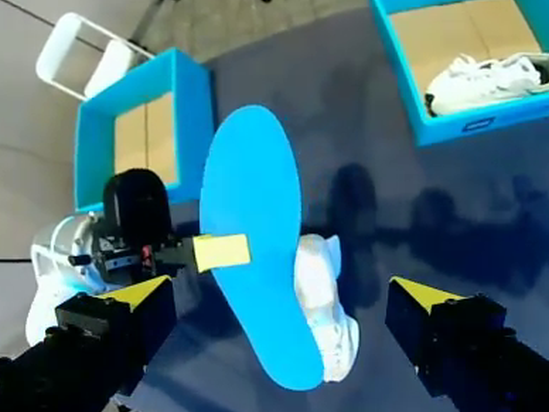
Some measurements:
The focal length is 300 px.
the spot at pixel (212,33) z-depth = 1630 millimeters
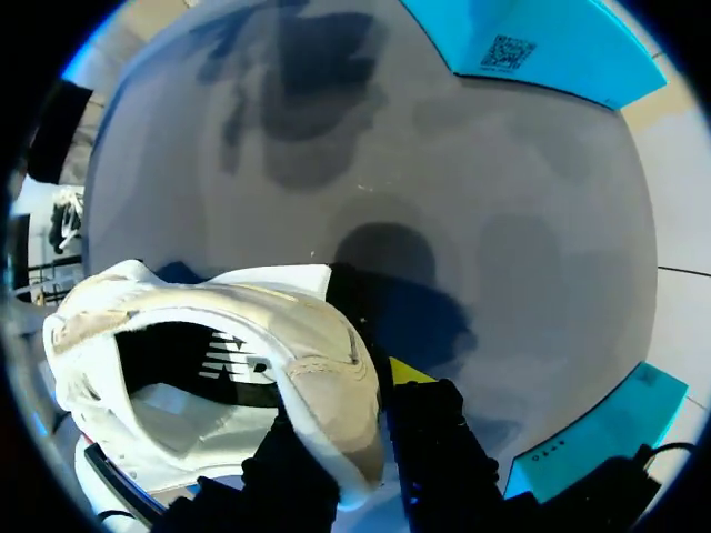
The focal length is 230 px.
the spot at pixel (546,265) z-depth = 154 millimeters
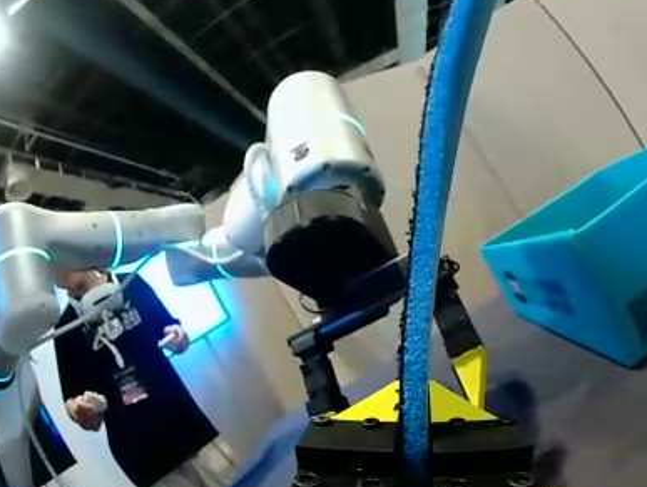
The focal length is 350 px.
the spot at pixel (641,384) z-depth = 179 millimeters
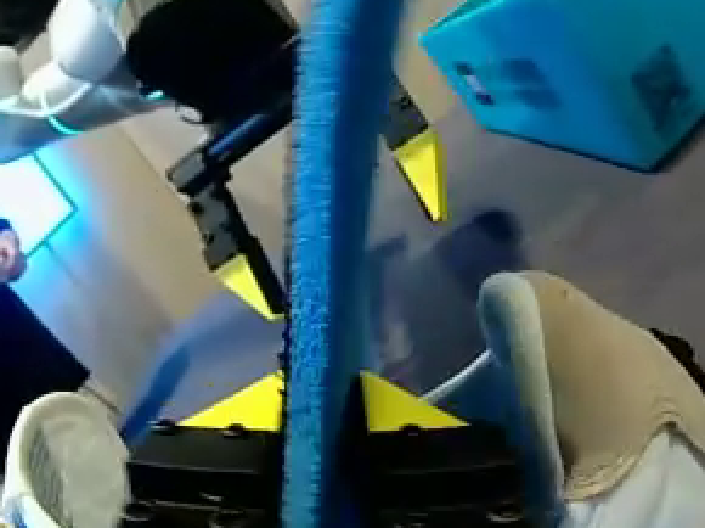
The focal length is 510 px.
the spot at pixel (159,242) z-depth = 2010 millimeters
